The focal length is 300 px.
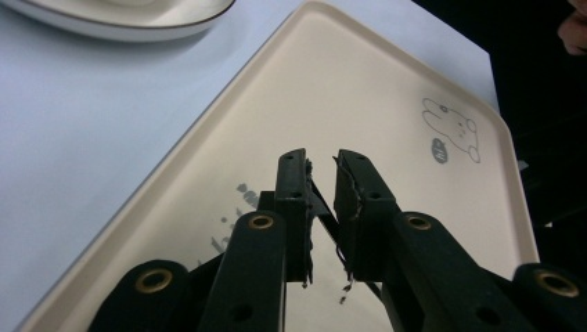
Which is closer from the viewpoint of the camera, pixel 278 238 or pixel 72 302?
pixel 278 238

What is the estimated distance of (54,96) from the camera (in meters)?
0.16

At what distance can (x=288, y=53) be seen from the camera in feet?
0.87

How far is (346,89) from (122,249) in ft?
0.70

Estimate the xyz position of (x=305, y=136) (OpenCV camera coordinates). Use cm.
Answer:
(0.8, -2.2, 22.0)

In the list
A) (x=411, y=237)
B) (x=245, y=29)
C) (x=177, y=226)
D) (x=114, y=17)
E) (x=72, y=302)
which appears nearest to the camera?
(x=411, y=237)

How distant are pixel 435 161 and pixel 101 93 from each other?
0.26 metres

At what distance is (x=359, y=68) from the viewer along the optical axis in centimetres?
29.9

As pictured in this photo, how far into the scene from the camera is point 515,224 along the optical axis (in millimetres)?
260

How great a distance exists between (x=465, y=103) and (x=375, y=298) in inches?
10.90

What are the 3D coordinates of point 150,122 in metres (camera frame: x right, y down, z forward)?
(-0.085, -0.026, 0.178)

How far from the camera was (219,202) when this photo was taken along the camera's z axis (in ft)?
0.54

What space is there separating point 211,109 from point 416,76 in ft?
0.82

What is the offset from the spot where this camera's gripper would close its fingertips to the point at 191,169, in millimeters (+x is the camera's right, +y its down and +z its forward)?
(-67, -6, 56)

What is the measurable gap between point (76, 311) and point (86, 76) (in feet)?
0.43

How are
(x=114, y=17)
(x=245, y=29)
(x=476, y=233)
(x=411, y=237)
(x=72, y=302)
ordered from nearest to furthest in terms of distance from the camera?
1. (x=411, y=237)
2. (x=72, y=302)
3. (x=114, y=17)
4. (x=476, y=233)
5. (x=245, y=29)

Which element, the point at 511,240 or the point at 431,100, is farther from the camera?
the point at 431,100

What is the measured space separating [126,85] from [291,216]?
0.16m

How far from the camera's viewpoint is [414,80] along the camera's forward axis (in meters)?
0.33

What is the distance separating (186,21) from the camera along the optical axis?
22.1cm

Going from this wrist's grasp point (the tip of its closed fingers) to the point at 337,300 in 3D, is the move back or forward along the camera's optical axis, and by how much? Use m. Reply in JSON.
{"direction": "forward", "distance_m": 0.049}

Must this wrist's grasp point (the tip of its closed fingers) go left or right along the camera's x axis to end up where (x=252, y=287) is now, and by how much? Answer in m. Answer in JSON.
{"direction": "left", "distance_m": 0.017}

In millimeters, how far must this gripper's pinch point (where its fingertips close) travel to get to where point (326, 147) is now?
112

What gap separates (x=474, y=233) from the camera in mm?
238

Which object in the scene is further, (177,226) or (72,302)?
(177,226)

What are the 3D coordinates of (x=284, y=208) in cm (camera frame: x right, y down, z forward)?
(-0.2, 1.1, 7.6)

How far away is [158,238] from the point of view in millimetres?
143
